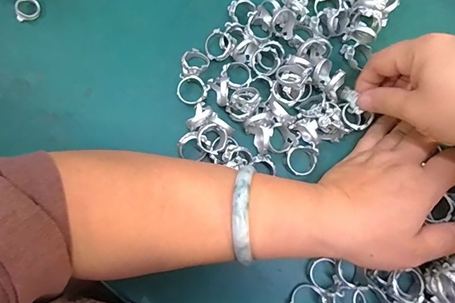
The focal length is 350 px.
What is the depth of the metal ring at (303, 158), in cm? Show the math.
Edges: (285, 159), (317, 159)
Actual size ≈ 2.7 cm
Size in pixels = 317 − 285 = 32 px
Distance from the camera = focal length × actual size ÷ size in pixels = 350 × 2.7 ÷ 32 = 29.5 cm
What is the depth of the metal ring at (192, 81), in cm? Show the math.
Edges: (176, 89), (210, 89)
Actual size ≈ 2.9 cm
Size in pixels = 210 − 176 = 34 px
Distance from the camera = focal length × actual size ÷ size in pixels = 350 × 2.9 ÷ 34 = 29.9 cm
